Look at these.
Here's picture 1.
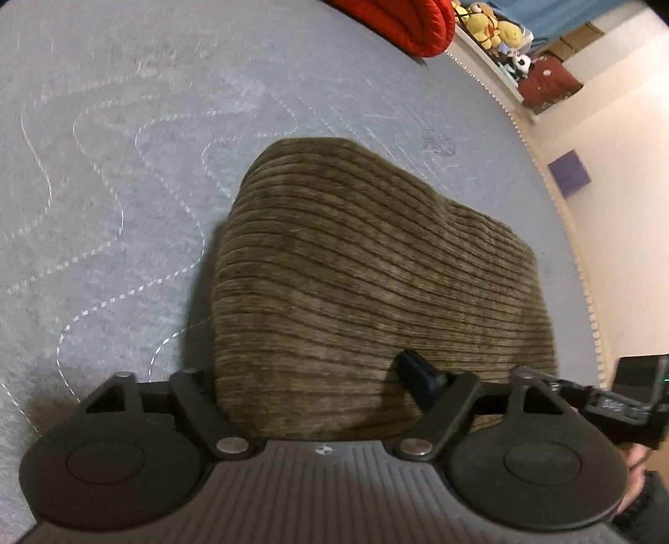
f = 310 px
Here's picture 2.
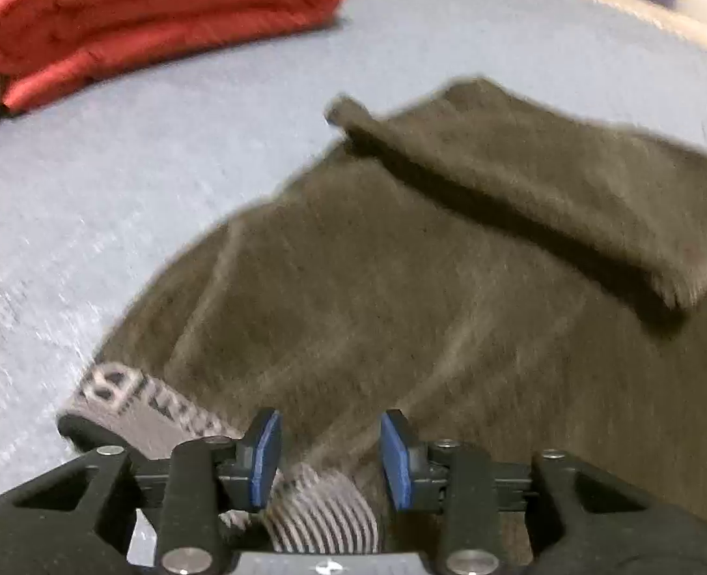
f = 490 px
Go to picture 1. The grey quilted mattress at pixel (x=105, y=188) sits 14.8 cm from the camera.
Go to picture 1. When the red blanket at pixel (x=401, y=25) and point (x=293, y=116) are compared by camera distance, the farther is the red blanket at pixel (x=401, y=25).
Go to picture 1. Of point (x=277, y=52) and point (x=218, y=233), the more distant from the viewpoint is point (x=277, y=52).
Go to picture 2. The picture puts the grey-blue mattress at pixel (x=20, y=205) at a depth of 38.0 cm.
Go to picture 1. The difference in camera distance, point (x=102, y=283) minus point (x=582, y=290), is -76.6 cm.
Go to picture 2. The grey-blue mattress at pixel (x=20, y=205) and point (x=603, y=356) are 48.6 cm apart.
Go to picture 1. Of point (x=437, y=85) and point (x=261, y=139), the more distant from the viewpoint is point (x=437, y=85).
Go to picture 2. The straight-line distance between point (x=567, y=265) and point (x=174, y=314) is 21.8 cm.
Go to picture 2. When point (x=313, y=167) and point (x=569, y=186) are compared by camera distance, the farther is point (x=313, y=167).
